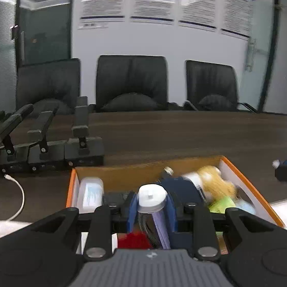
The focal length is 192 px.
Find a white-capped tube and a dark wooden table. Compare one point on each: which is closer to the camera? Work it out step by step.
White-capped tube: pixel (152, 196), depth ≈ 13.4 cm
Dark wooden table: pixel (204, 136), depth ≈ 64.6 cm
Depths: 13.4 < 64.6
Closer: white-capped tube
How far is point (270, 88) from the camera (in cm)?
294.1
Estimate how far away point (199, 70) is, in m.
1.375
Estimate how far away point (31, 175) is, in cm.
40.2
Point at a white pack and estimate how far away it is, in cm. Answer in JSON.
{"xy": [91, 195], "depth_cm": 29.3}
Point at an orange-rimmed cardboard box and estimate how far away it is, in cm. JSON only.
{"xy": [253, 193], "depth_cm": 31.3}
